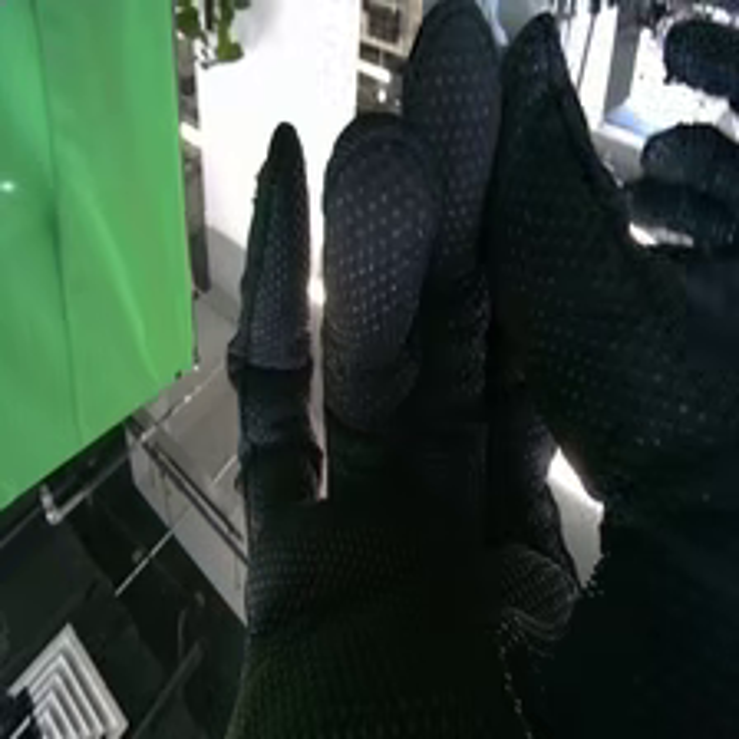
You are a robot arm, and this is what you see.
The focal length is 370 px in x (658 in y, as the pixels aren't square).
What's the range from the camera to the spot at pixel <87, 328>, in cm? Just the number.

116

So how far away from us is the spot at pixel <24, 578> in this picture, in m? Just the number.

2.25

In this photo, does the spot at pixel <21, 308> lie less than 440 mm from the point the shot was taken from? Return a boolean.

False

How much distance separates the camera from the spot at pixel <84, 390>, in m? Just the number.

1.21

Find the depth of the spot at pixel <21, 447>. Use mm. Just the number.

1136

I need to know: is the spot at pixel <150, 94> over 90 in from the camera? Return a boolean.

False

